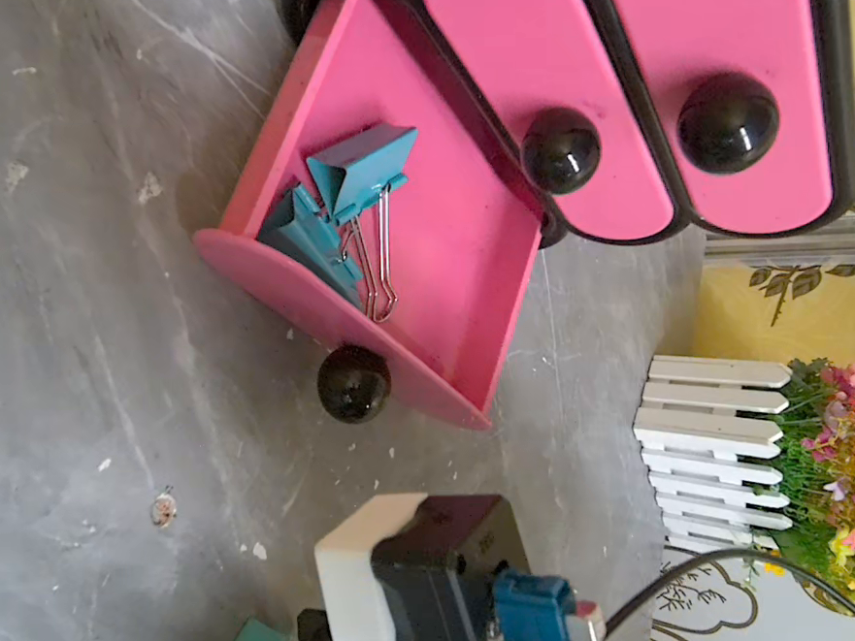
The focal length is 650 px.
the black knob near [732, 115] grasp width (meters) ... 0.030
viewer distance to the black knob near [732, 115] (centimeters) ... 21.1
